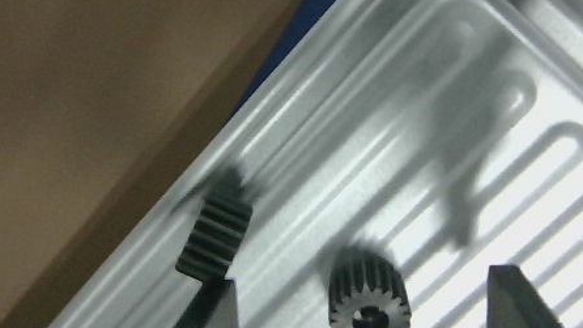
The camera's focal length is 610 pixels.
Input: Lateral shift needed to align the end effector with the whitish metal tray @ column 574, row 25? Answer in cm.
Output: Looks like 5.1 cm right.
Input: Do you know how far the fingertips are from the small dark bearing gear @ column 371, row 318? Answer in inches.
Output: It measures 0.3 in.
